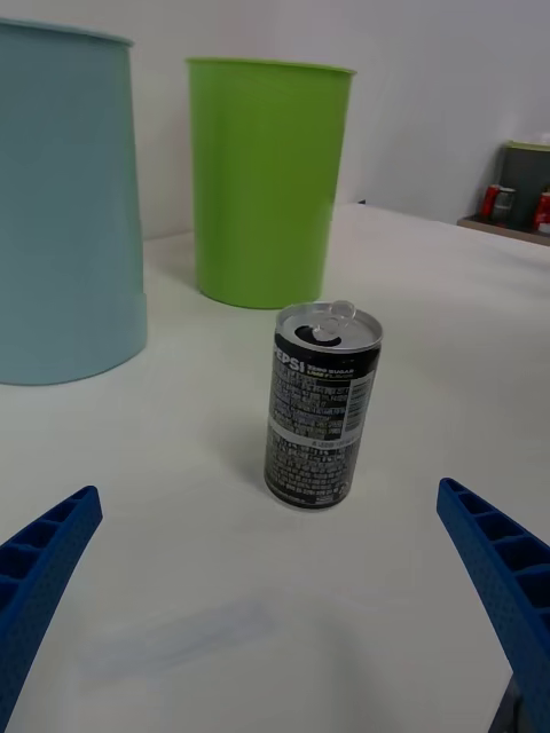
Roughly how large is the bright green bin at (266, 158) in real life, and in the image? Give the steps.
Real size ≈ 22.0 cm
Edges: (252, 307), (271, 62)
Apparent size = √((271 - 252)² + (307 - 62)²) = 246 px
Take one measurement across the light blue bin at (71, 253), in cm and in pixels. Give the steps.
Real size ≈ 22.2 cm
Edges: (73, 29), (73, 379)
Apparent size = 379 - 29 = 350 px
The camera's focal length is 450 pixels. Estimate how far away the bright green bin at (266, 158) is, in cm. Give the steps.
Distance = focal length × real size / apparent size = 450 × 22.0 / 246 = 40.2 cm
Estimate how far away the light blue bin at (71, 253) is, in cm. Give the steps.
Distance = focal length × real size / apparent size = 450 × 22.2 / 350 = 28.5 cm
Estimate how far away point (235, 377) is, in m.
0.364
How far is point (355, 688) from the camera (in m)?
0.172
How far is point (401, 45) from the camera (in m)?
0.893
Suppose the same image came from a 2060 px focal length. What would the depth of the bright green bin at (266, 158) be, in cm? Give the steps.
Distance = focal length × real size / apparent size = 2060 × 22.0 / 246 = 184.2 cm
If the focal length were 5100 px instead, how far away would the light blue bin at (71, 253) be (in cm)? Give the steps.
Distance = focal length × real size / apparent size = 5100 × 22.2 / 350 = 323.5 cm
